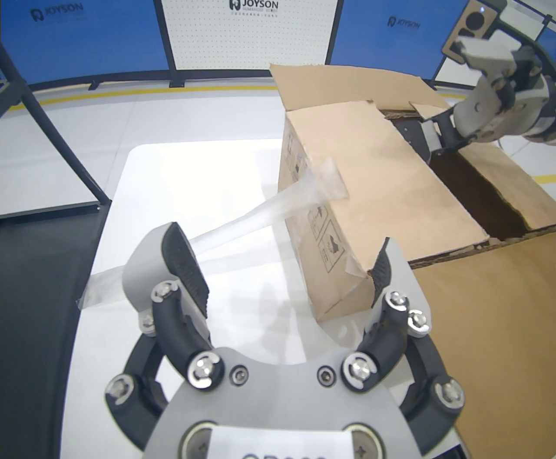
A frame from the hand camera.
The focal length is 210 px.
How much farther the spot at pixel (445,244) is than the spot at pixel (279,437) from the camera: 0.12 m.
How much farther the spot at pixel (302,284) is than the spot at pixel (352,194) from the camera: 0.12 m.
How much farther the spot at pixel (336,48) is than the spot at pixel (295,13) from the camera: 0.29 m.
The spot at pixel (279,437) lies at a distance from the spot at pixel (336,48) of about 2.68 m.
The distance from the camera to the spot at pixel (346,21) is 1.77 m.
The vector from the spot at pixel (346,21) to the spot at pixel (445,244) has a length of 2.54 m.
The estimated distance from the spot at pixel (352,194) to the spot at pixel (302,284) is 0.17 m.
